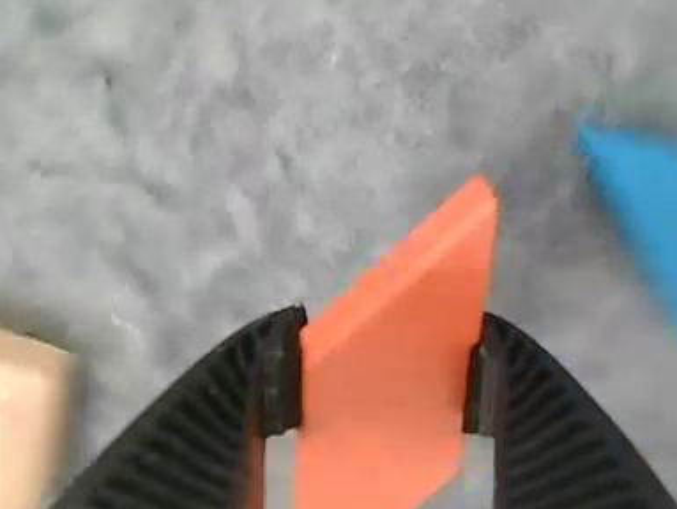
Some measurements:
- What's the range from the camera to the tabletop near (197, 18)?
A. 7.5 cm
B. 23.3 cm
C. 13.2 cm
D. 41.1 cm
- C. 13.2 cm
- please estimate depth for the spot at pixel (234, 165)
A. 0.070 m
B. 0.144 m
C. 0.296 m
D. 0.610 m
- B. 0.144 m
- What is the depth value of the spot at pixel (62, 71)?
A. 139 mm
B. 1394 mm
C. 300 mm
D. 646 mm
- A. 139 mm
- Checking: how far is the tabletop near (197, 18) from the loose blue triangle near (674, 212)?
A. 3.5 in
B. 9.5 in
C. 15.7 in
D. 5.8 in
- A. 3.5 in
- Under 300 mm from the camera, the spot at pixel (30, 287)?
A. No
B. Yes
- B. Yes
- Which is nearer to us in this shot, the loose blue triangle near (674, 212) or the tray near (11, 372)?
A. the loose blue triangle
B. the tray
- A. the loose blue triangle
